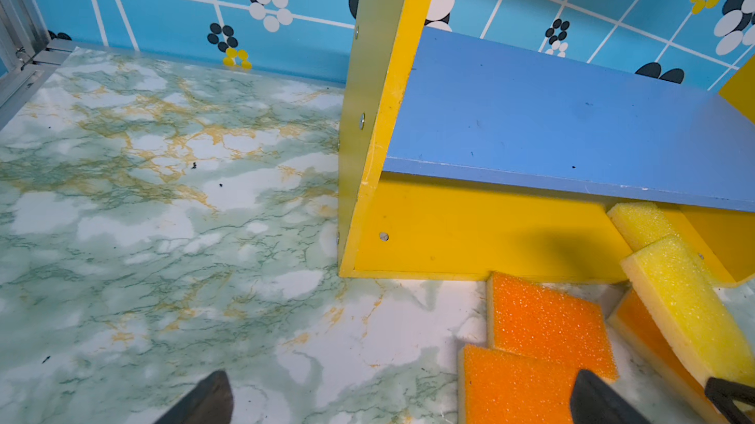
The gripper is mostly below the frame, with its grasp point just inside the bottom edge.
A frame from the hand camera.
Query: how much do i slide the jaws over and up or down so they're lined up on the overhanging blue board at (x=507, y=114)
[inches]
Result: Just 3.8 inches right and 0.3 inches up.
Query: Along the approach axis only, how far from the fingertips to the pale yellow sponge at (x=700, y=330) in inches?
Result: It's 5.0 inches.
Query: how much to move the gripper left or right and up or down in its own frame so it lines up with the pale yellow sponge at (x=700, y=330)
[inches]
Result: It's 9.1 inches right and 4.7 inches down.
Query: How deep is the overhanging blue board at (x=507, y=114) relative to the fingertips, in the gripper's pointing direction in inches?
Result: 9.1 inches more.
